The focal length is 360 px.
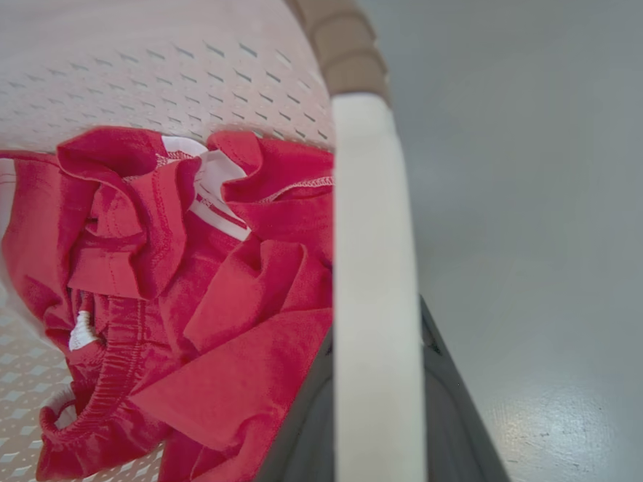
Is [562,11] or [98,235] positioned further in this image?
[98,235]

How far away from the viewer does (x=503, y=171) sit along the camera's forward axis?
0.164 meters

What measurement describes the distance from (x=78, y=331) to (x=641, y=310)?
29.4cm

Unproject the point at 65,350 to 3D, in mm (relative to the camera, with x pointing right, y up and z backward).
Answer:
(-154, -67, -232)

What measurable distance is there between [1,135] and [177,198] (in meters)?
0.091

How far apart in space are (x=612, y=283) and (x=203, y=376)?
0.191 metres

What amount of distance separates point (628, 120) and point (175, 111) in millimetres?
200

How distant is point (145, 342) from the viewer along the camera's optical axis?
214 millimetres

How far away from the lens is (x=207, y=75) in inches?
5.80

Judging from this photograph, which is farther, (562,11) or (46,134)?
(46,134)

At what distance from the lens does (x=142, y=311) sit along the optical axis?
8.13 inches

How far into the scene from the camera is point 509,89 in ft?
0.532

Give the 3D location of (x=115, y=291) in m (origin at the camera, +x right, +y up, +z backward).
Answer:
(-0.109, -0.028, -0.205)

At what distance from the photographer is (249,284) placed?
0.557 feet

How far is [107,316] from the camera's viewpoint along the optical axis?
213 millimetres

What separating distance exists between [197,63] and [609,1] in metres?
0.175

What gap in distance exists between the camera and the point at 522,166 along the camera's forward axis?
0.159 metres

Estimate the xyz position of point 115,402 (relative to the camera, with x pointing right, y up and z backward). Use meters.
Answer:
(-0.116, -0.092, -0.212)

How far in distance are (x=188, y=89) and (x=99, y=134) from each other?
0.228ft

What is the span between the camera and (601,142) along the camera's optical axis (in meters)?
0.142
